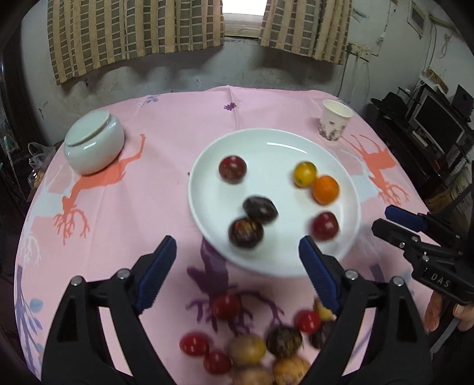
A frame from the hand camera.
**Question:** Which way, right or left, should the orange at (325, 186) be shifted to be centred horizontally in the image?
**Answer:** left

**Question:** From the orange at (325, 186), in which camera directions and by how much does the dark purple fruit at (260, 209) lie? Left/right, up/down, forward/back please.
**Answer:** left by 0.098 metres / down by 0.028 metres / back by 0.025 metres

